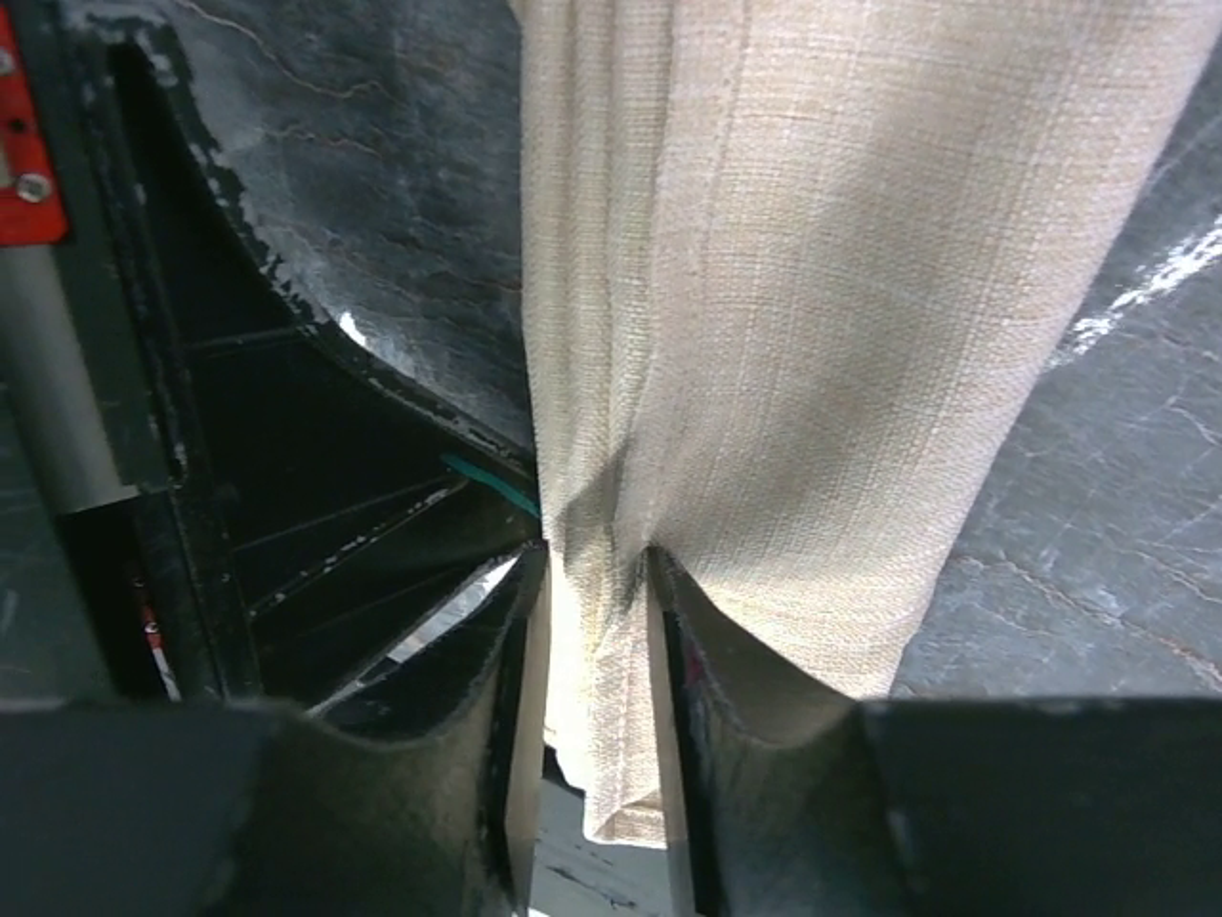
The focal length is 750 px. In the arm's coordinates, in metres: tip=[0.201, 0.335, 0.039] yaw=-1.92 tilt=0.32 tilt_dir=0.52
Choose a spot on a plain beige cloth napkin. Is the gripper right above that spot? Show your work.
Plain beige cloth napkin: pixel (762, 287)
Where the gripper would land: (603, 548)
Offset right in the picture ≈ 0.025 m
Offset up in the picture ≈ 0.054 m
Picture right, in the arm's axes = (cos(yaw), sin(yaw)) = (cos(-1.92), sin(-1.92)) = (-0.342, -0.940)
Picture up, in the arm's axes = (-sin(yaw), cos(yaw)) = (0.940, -0.342)
Move = offset right · picture right + offset up · picture up = 0.025 · (-0.342, -0.940) + 0.054 · (0.940, -0.342) = (0.042, -0.042) m
Goal = tip + move = (0.201, 0.335) + (0.042, -0.042) = (0.243, 0.293) m
Length of the move = √(0.042² + (-0.042)²) = 0.059 m
Lined up (within 0.02 m)? 0.059 ≥ 0.02, so no
